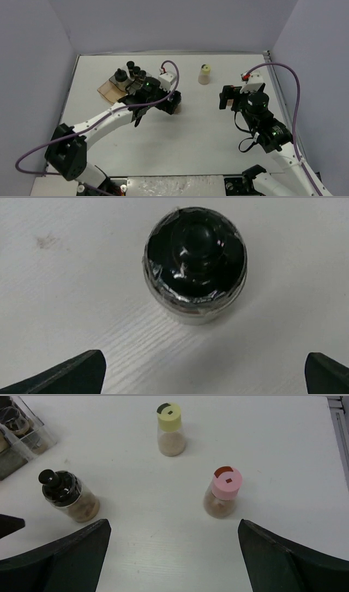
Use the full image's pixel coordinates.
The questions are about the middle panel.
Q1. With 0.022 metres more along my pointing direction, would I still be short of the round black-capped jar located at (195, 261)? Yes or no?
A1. yes

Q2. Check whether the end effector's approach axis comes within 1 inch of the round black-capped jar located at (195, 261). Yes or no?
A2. yes

